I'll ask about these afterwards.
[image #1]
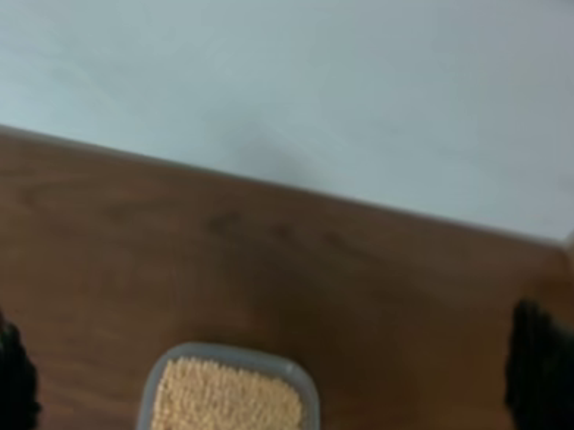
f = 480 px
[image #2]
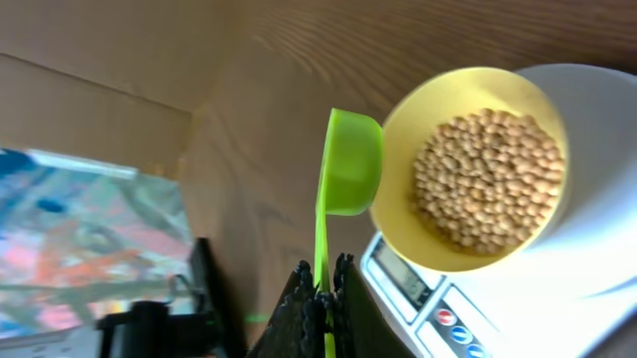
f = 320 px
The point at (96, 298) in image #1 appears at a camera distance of 21.0 inches.
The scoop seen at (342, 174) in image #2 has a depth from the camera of 4.6 inches.
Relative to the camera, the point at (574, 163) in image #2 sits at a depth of 6.8 inches.
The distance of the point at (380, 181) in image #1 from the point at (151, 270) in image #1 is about 13.5 inches.
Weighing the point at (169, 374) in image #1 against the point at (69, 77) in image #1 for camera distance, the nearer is the point at (169, 374) in image #1.
